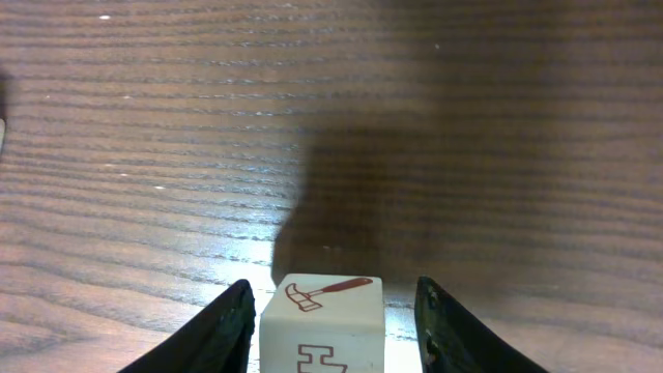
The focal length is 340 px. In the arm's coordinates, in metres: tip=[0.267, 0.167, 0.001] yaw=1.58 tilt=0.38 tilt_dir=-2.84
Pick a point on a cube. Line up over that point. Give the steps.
Cube: pixel (325, 350)
Spot straight below the gripper: (327, 308)
Error right in the image ≈ 0.002 m
Error up in the image ≈ -0.001 m
Image right, in the arm's axes = (cos(yaw), sin(yaw)) = (cos(1.58), sin(1.58)) = (-0.009, 1.000)
Image up, in the arm's axes = (-sin(yaw), cos(yaw)) = (-1.000, -0.009)
Move = error right × image right + error up × image up = 0.002 × (-0.009, 1.000) + (-0.001) × (-1.000, -0.009) = (0.001, 0.002) m
Target = tip + move = (0.267, 0.167) + (0.001, 0.002) = (0.268, 0.169) m
Distance to move = √(0.001² + 0.002²) = 0.002 m
Lined up already (within 0.02 m)? 0.002 < 0.02, so yes
